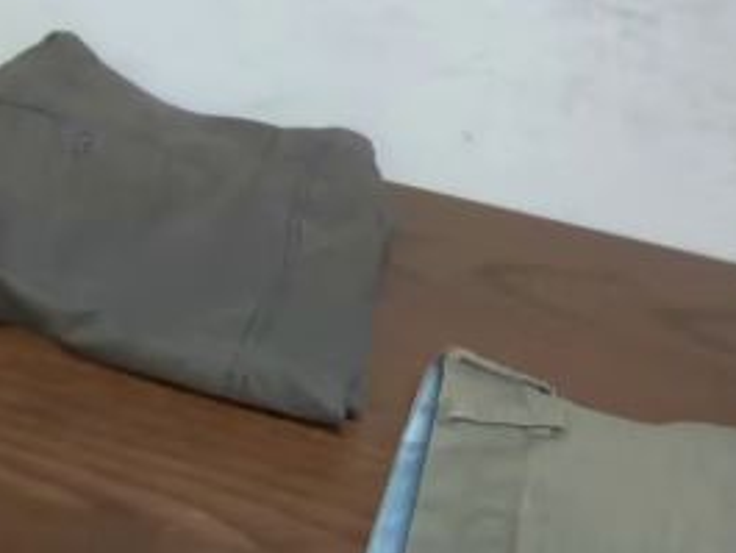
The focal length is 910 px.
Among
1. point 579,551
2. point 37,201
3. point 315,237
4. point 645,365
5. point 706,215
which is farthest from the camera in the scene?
point 706,215

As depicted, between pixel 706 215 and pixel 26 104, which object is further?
pixel 706 215

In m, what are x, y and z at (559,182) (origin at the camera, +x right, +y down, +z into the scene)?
(0.123, -0.061, 0.594)

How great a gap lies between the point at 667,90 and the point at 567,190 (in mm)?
86

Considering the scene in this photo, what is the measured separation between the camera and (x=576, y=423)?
41.9 cm

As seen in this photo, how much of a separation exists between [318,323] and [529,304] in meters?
0.155

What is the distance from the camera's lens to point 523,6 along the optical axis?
543mm

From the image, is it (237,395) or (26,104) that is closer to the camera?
(237,395)

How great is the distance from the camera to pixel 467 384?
0.424 metres

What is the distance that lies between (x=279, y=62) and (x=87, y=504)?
1.104ft

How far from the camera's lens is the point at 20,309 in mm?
385

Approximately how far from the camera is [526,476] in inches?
14.82

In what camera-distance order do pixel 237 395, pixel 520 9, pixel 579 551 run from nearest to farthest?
1. pixel 579 551
2. pixel 237 395
3. pixel 520 9

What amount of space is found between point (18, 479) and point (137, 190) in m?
0.168

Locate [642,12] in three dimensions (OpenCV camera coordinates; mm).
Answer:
(159, -153, 539)

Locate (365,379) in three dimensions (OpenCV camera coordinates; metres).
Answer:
(-0.002, 0.048, 0.414)

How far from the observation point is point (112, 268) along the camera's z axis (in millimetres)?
399

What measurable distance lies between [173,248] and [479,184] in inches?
9.76

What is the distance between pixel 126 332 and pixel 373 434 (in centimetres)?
11.3

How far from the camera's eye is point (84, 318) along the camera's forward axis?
14.80 inches

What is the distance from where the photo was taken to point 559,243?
0.585 meters

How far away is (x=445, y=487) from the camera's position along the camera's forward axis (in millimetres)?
359

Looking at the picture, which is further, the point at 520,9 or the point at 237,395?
the point at 520,9
